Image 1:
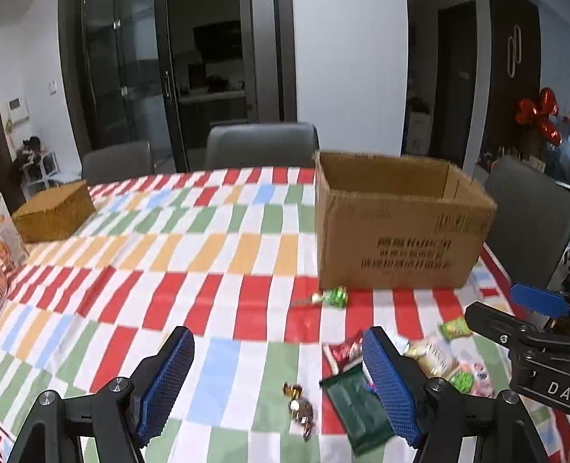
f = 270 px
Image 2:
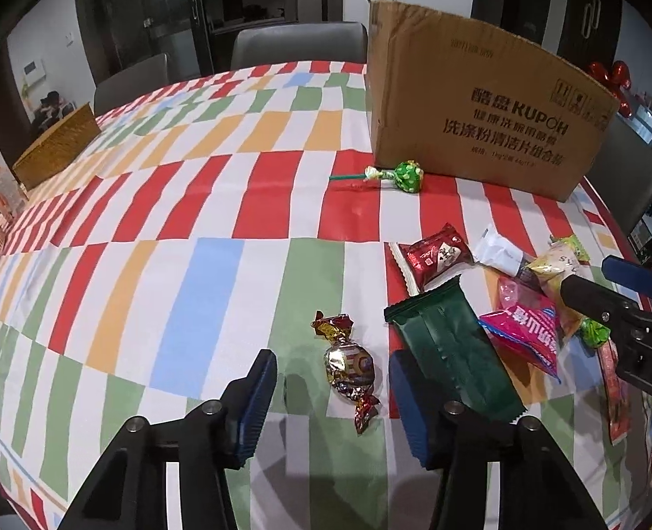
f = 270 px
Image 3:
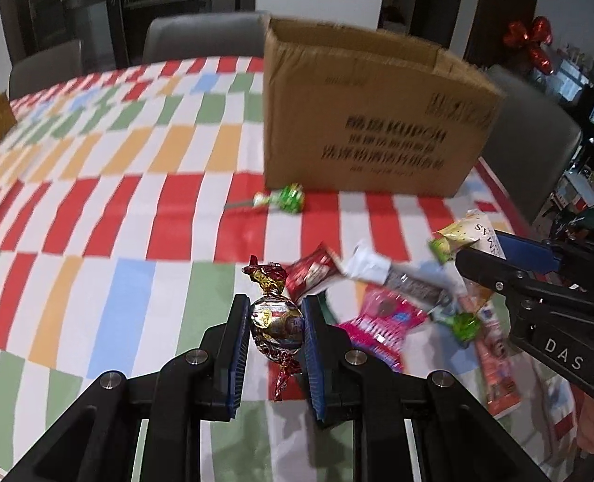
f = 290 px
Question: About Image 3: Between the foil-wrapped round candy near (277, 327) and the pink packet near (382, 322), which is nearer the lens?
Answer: foil-wrapped round candy

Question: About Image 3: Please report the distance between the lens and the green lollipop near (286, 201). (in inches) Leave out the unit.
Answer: 10.1

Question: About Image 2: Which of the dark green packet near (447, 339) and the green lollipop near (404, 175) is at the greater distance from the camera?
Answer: green lollipop

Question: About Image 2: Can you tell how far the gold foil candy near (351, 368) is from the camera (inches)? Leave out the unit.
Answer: 4.6

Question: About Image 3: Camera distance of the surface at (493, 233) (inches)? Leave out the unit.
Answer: 5.8

